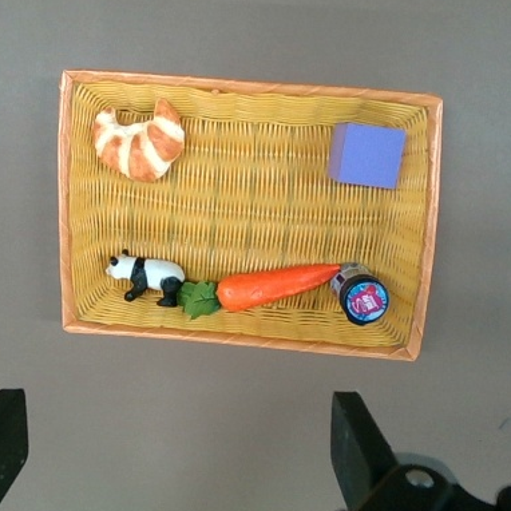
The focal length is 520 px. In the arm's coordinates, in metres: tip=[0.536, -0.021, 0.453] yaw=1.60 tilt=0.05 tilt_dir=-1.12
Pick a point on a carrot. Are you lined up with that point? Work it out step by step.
Carrot: pixel (256, 288)
Spot straight below the gripper: (220, 237)
Offset right in the image: about 0.040 m
Offset up in the image: about -0.055 m
Image right, in the arm's axes = (cos(yaw), sin(yaw)) = (cos(1.60), sin(1.60)) = (-0.029, 1.000)
Image up, in the arm's axes = (-sin(yaw), cos(yaw)) = (-1.000, -0.029)
Move = offset right * image right + offset up * image up = 0.040 * (-0.029, 1.000) + (-0.055) * (-1.000, -0.029) = (0.054, 0.042) m
Target = tip + move = (0.536, -0.021) + (0.054, 0.042) = (0.590, 0.021) m
Length of the move = sqrt(0.054^2 + 0.042^2) = 0.068 m
Lined up (within 0.02 m)? 0.068 >= 0.02, so no
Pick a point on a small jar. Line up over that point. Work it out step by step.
Small jar: pixel (363, 297)
Spot straight below the gripper: (220, 237)
Offset right in the image: about 0.147 m
Offset up in the image: about -0.052 m
Image right, in the arm's axes = (cos(yaw), sin(yaw)) = (cos(1.60), sin(1.60)) = (-0.029, 1.000)
Image up, in the arm's axes = (-sin(yaw), cos(yaw)) = (-1.000, -0.029)
Move = offset right * image right + offset up * image up = 0.147 * (-0.029, 1.000) + (-0.052) * (-1.000, -0.029) = (0.048, 0.149) m
Target = tip + move = (0.536, -0.021) + (0.048, 0.149) = (0.584, 0.128) m
Length of the move = sqrt(0.048^2 + 0.149^2) = 0.157 m
Lined up to begin with (within 0.02 m)? 0.157 >= 0.02, so no
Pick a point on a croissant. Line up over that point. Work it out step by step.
Croissant: pixel (141, 150)
Spot straight below the gripper: (220, 237)
Offset right in the image: about -0.082 m
Offset up in the image: about 0.101 m
Image right, in the arm's axes = (cos(yaw), sin(yaw)) = (cos(1.60), sin(1.60)) = (-0.029, 1.000)
Image up, in the arm's axes = (-sin(yaw), cos(yaw)) = (-1.000, -0.029)
Move = offset right * image right + offset up * image up = -0.082 * (-0.029, 1.000) + 0.101 * (-1.000, -0.029) = (-0.099, -0.085) m
Target = tip + move = (0.536, -0.021) + (-0.099, -0.085) = (0.437, -0.106) m
Length of the move = sqrt((-0.099)^2 + (-0.085)^2) = 0.130 m
Lined up to begin with (within 0.02 m)? 0.130 >= 0.02, so no
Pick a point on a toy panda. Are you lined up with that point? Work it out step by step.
Toy panda: pixel (149, 273)
Spot straight below the gripper: (220, 237)
Offset right in the image: about -0.081 m
Offset up in the image: about -0.037 m
Image right, in the arm's axes = (cos(yaw), sin(yaw)) = (cos(1.60), sin(1.60)) = (-0.029, 1.000)
Image up, in the arm's axes = (-sin(yaw), cos(yaw)) = (-1.000, -0.029)
Move = offset right * image right + offset up * image up = -0.081 * (-0.029, 1.000) + (-0.037) * (-1.000, -0.029) = (0.039, -0.080) m
Target = tip + move = (0.536, -0.021) + (0.039, -0.080) = (0.575, -0.101) m
Length of the move = sqrt(0.039^2 + (-0.080)^2) = 0.089 m
Lined up (within 0.02 m)? 0.089 >= 0.02, so no
